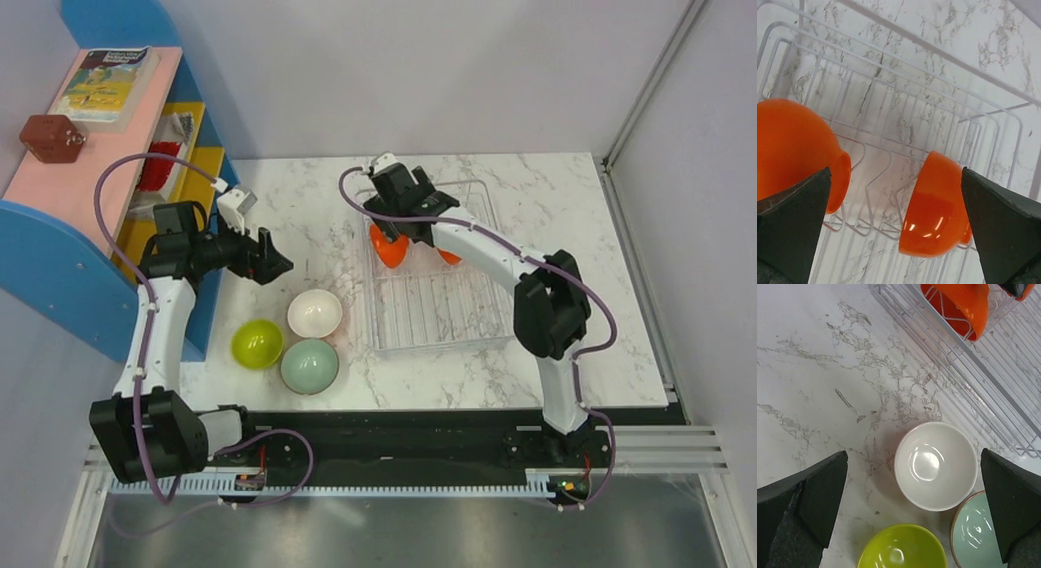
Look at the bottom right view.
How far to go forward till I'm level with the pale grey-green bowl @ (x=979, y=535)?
Approximately 1.1 centimetres.
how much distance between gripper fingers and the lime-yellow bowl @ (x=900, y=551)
Looks like 21.8 centimetres.
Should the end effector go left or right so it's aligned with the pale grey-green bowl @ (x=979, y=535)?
The pale grey-green bowl @ (x=979, y=535)? right.
